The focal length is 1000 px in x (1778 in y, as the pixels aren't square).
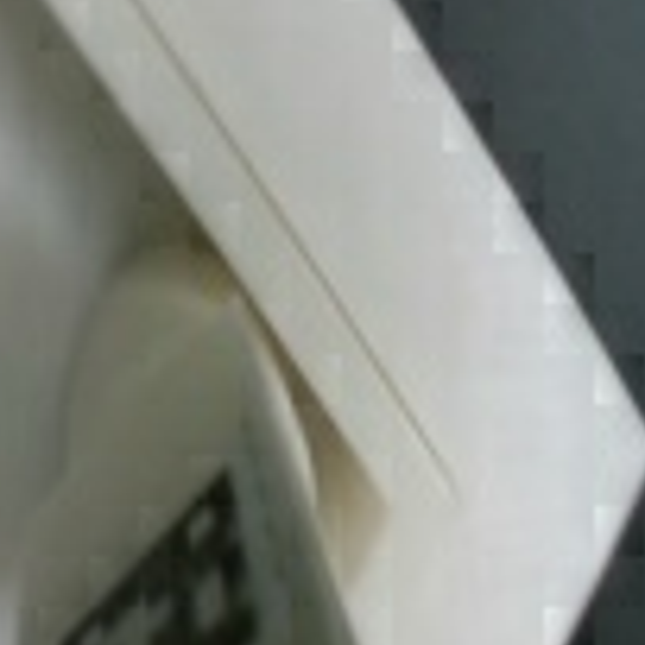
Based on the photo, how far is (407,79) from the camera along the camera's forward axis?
0.123 m

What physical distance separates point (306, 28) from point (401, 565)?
0.042 metres

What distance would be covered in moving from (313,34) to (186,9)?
15 millimetres

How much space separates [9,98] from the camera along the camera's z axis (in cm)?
13.6

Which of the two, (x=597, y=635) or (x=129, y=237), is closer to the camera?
(x=129, y=237)

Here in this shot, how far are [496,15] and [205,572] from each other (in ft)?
0.295

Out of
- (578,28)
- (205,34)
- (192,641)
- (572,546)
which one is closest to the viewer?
(192,641)

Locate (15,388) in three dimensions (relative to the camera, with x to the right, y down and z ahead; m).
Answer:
(-0.045, 0.005, 0.142)

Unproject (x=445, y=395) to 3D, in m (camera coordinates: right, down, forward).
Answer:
(0.016, 0.005, 0.131)

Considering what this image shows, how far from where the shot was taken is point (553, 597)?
0.140m

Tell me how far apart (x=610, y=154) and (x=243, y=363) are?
0.088m

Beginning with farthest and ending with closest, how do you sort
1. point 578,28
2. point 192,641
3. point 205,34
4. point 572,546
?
point 578,28, point 572,546, point 205,34, point 192,641

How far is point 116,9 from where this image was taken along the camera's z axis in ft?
0.372

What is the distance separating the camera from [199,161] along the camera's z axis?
11.8 centimetres

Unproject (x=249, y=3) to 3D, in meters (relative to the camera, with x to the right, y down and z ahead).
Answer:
(-0.009, -0.021, 0.117)

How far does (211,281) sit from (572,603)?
2.15 inches

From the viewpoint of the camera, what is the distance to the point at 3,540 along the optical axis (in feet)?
0.475

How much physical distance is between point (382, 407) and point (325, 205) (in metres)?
0.017

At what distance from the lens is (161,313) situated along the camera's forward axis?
12.9cm

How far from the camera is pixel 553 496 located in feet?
0.450

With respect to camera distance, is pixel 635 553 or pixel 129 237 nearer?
pixel 129 237

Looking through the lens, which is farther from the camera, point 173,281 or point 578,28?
point 578,28

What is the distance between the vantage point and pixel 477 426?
0.436 feet
